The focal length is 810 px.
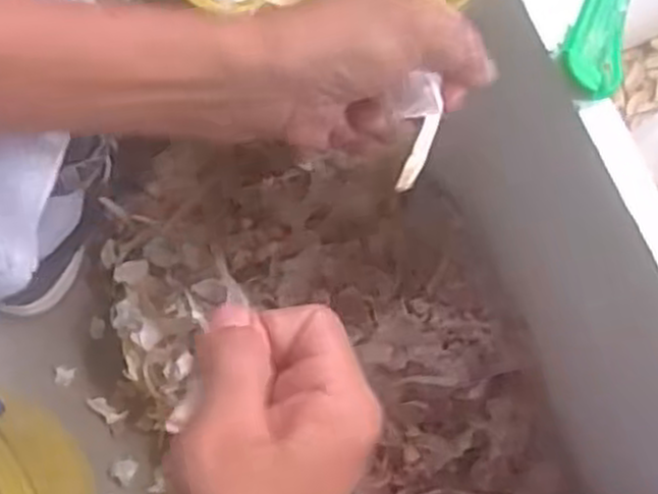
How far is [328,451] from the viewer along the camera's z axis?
288 millimetres

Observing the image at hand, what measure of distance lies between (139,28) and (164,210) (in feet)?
1.521

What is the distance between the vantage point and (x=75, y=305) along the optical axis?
31.43 inches

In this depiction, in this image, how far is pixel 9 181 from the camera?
1.318 feet

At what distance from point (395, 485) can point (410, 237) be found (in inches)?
8.12

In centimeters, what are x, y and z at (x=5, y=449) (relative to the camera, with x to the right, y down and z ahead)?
(-20.3, 12.7, 50.4)

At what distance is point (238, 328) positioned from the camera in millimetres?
310

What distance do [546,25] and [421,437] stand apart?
35.5cm

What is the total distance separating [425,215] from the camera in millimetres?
690

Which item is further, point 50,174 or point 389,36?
point 50,174

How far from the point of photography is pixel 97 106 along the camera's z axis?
344mm

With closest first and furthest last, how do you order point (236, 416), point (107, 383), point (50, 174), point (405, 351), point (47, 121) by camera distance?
point (236, 416), point (47, 121), point (50, 174), point (405, 351), point (107, 383)

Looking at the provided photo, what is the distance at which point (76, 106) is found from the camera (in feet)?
1.119

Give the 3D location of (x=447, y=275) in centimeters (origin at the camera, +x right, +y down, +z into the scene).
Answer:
(9.5, 2.3, 66.6)

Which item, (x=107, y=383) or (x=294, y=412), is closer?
(x=294, y=412)

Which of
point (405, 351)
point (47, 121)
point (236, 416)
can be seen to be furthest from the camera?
point (405, 351)

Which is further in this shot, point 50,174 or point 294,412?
point 50,174

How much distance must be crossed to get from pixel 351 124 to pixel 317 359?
140mm

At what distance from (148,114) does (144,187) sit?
18.38 inches

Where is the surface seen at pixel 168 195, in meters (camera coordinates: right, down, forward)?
(-0.161, -0.052, 0.803)

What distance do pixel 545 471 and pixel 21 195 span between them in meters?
0.506

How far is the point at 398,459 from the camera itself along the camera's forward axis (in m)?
0.687

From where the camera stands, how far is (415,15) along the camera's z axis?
14.10 inches
